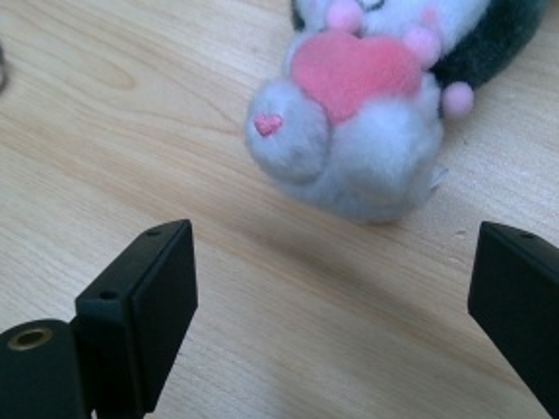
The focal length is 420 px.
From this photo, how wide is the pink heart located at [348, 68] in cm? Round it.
3 cm.
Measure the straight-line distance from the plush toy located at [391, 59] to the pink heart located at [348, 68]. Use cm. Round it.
1 cm.
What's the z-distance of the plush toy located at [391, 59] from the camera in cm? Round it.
10 cm.
